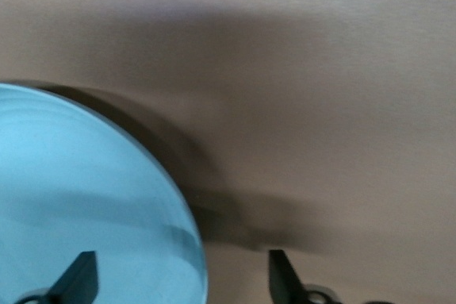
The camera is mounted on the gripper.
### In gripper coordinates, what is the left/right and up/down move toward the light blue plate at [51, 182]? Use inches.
Go 3.2 inches to the left and 1.3 inches up.

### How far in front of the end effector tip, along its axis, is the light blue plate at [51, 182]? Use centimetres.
About 2.6 centimetres along the axis.

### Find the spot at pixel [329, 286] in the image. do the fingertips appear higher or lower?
The fingertips are higher in the image.

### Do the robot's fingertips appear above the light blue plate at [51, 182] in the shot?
No.

